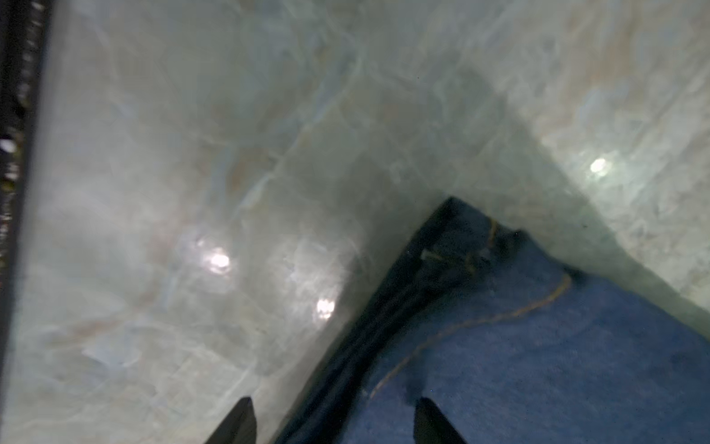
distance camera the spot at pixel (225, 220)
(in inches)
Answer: 3.0 in
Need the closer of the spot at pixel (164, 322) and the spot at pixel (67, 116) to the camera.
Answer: The spot at pixel (67, 116)
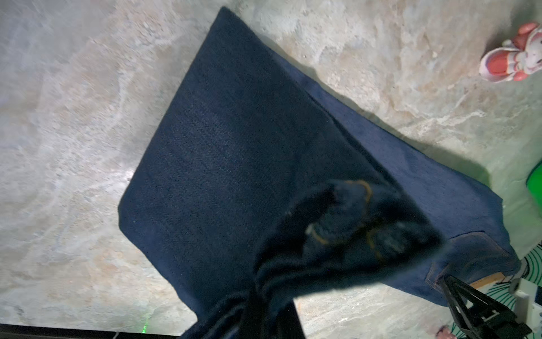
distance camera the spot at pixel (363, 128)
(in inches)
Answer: 9.0 in
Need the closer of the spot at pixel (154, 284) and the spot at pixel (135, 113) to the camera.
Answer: The spot at pixel (135, 113)
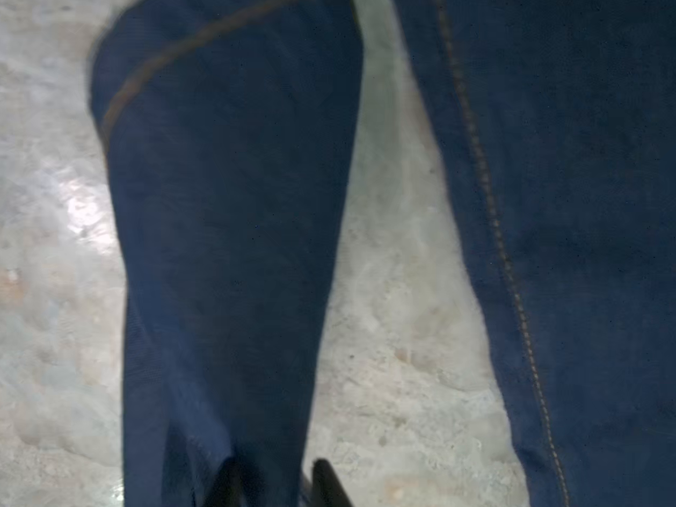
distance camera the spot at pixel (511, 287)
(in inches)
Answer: 6.7 in
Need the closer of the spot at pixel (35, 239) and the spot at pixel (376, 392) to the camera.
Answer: The spot at pixel (35, 239)
